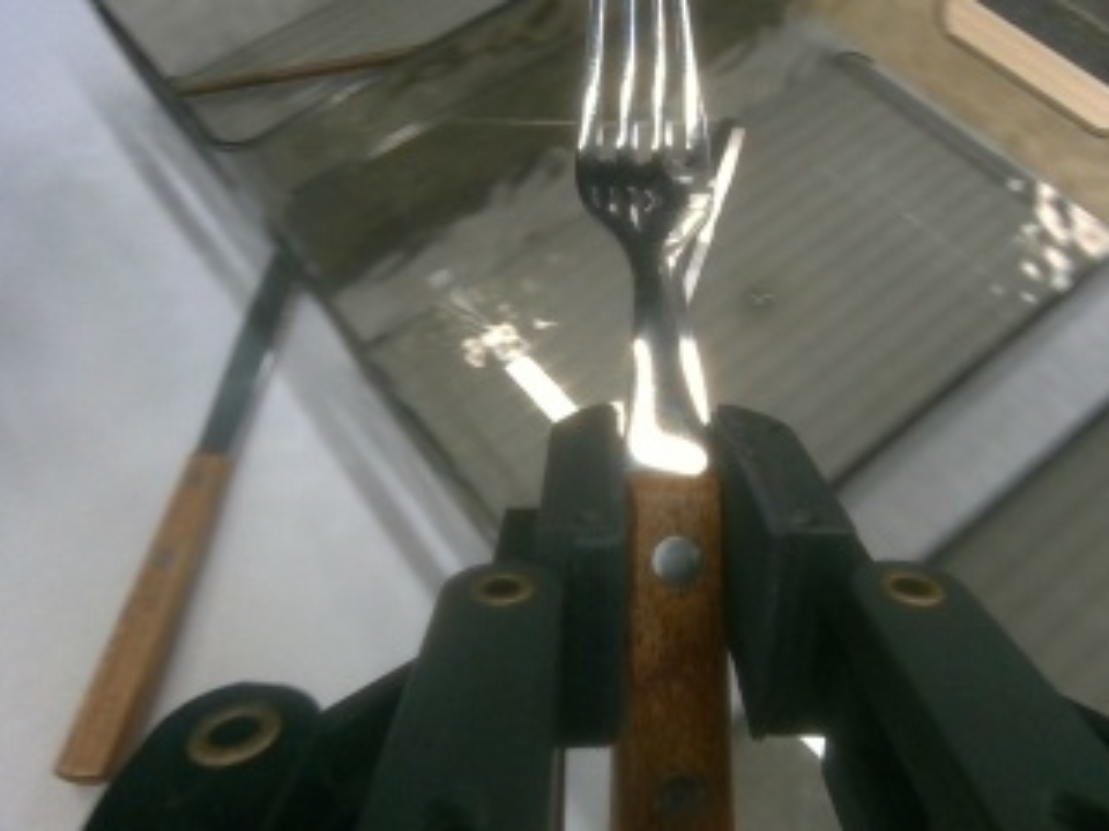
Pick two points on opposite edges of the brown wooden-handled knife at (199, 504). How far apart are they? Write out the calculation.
Physical size ≈ 17.6 cm
Opposite edges: (85, 780), (297, 271)
Apparent size = √((297 - 85)² + (780 - 271)²) = 551 px
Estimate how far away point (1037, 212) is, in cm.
29.3
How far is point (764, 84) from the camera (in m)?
0.325
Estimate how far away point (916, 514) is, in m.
0.240
